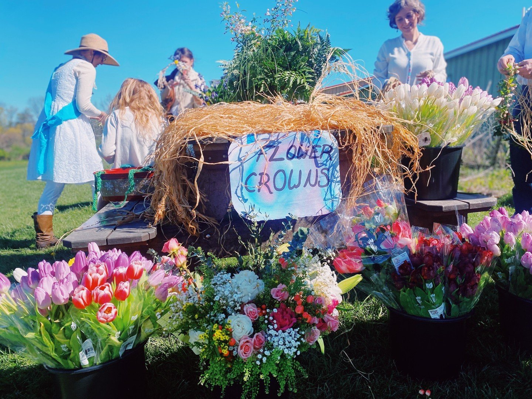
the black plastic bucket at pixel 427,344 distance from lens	64.5 in.
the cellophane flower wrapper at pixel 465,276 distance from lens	63.2 in.
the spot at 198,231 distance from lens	73.0 in.
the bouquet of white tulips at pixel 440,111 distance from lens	80.2 in.
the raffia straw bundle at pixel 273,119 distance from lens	72.9 in.
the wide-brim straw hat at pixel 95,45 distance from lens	134.4 in.
